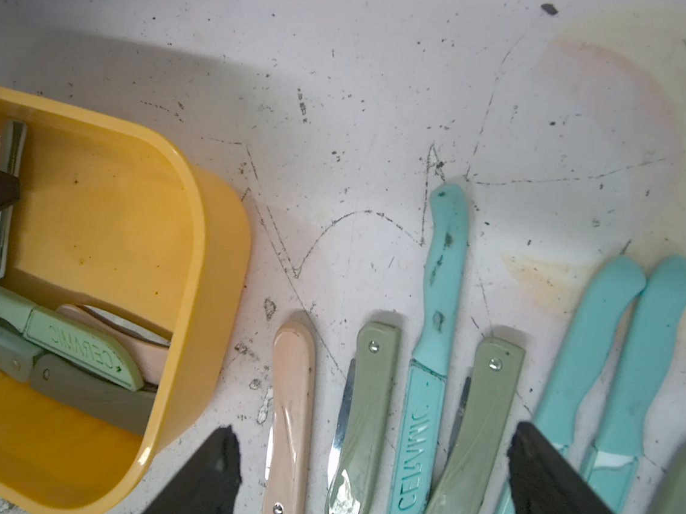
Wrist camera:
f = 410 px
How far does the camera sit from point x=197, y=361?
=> 0.196 m
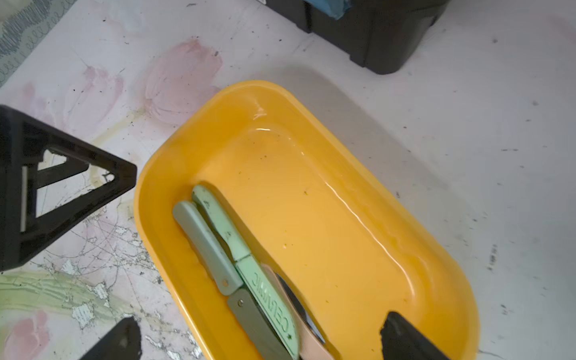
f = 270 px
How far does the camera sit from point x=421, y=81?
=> 0.270 m
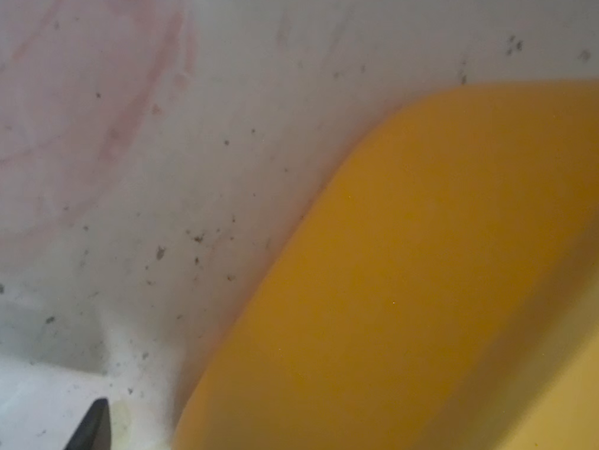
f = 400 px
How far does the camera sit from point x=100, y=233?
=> 0.086 m
